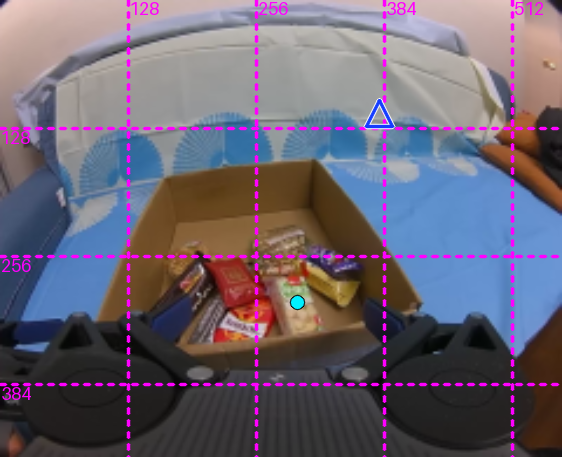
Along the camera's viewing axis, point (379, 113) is 70.9 cm out.
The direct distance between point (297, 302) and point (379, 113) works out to 68.9 cm.
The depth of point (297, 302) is 28.4 cm.
